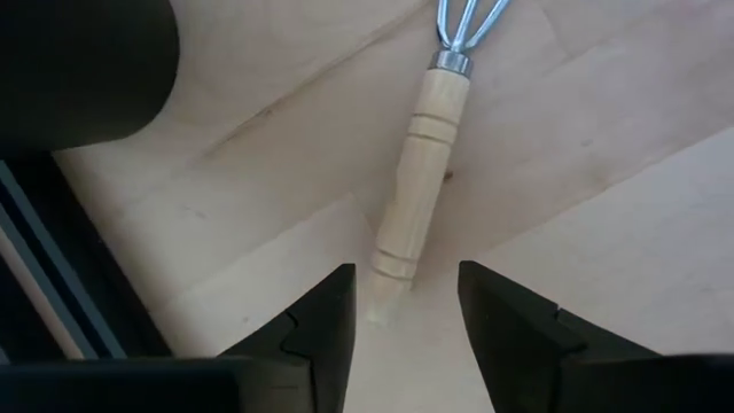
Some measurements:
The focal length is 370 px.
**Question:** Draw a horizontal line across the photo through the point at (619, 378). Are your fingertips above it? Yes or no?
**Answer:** yes

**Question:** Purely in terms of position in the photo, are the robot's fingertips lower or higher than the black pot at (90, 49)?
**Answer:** lower

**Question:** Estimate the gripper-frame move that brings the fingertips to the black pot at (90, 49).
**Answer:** 0.097 meters to the left / 0.063 meters up / 0.027 meters forward

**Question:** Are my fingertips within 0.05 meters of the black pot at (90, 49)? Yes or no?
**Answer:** no

